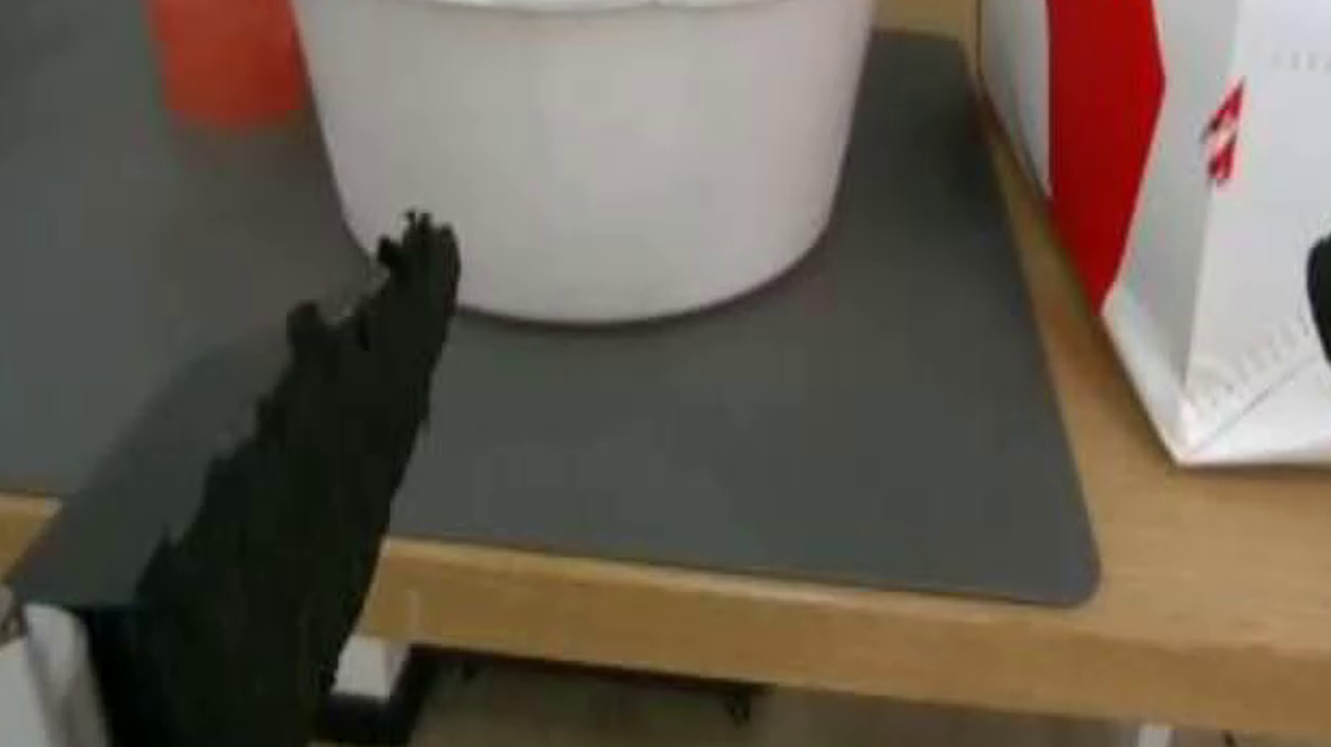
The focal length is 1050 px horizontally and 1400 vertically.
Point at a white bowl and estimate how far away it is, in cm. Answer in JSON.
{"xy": [584, 35], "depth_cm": 29.3}
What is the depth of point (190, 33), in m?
0.422
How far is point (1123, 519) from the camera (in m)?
0.305
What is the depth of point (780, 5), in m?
0.313
